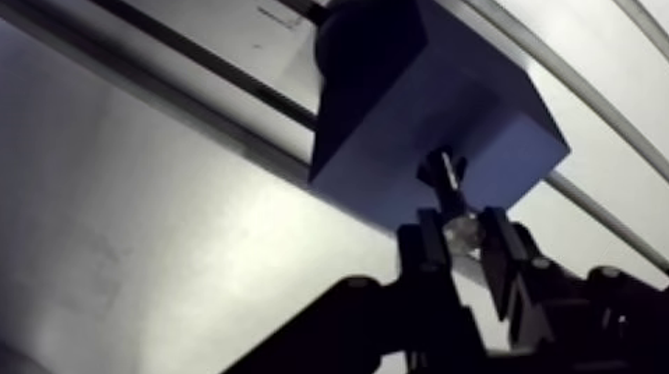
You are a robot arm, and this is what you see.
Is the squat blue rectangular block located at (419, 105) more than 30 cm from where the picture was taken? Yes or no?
No.
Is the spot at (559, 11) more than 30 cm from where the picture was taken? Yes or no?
No.
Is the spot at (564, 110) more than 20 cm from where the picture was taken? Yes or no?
Yes.
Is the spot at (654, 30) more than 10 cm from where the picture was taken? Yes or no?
Yes.
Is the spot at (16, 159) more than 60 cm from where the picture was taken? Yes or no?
No.
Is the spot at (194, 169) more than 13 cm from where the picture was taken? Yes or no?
Yes.
